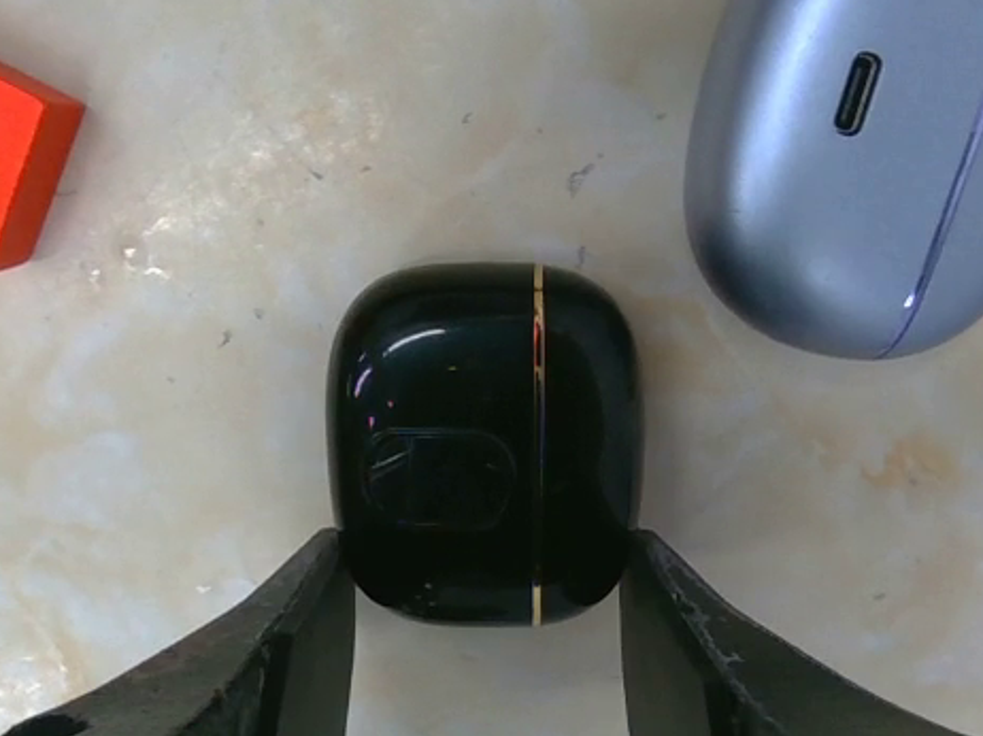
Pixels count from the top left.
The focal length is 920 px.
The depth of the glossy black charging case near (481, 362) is 5 inches.
